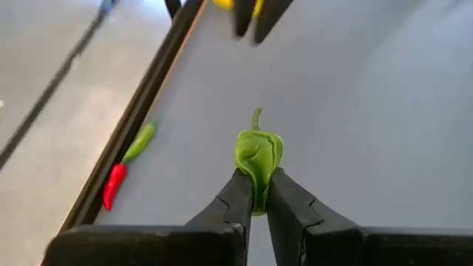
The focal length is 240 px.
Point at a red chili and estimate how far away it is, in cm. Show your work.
Pixel: (119, 170)
Edges: (104, 205), (122, 164)
Size in pixels = sqrt((122 - 104)^2 + (205 - 164)^2) = 45 px
Real size: about 5.0 cm
Depth = focal length * real size / size in pixels = 240 * 5.0 / 45 = 26.7 cm
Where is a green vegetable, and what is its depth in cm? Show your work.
Pixel: (146, 133)
Edges: (127, 161), (153, 124)
Size in pixels = sqrt((153 - 127)^2 + (161 - 124)^2) = 45 px
Real size: about 5.7 cm
Depth = focal length * real size / size in pixels = 240 * 5.7 / 45 = 30.4 cm
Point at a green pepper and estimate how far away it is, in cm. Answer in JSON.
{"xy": [260, 144], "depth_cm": 11.6}
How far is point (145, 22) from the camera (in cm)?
164.4
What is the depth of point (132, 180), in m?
0.288
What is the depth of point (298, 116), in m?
0.304
